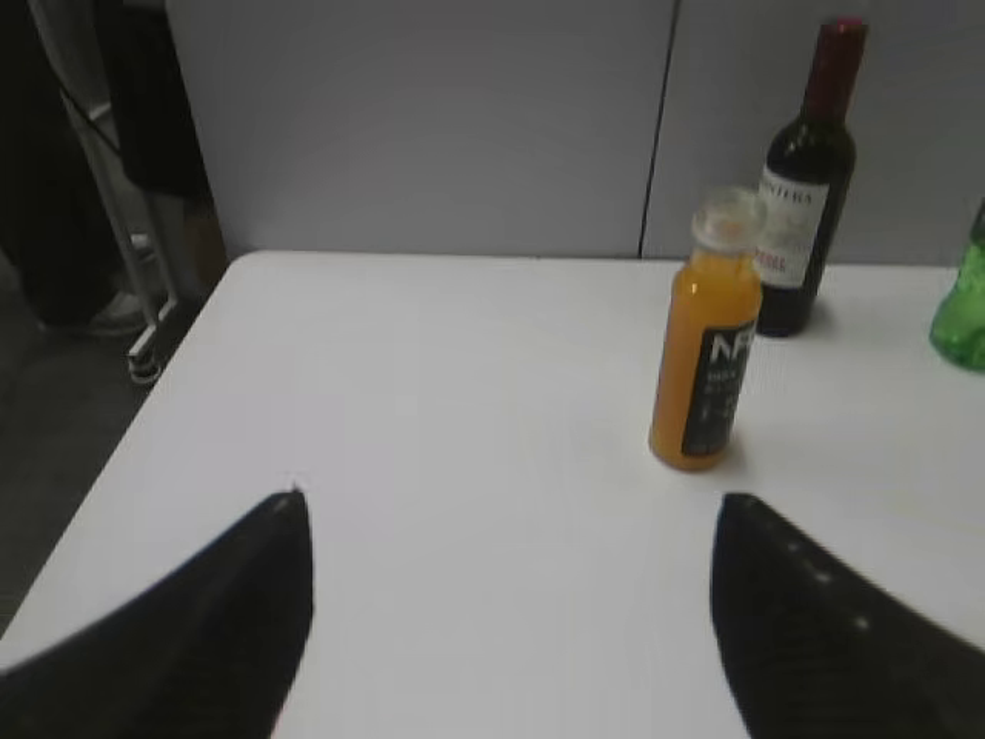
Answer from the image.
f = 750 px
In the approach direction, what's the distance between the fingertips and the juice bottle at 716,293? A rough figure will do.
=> 33 cm
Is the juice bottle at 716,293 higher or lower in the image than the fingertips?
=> Higher
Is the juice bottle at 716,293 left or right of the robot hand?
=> Right
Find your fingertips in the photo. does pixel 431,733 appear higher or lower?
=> Lower
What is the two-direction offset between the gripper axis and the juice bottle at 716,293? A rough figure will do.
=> Right by 13 cm / down by 5 cm
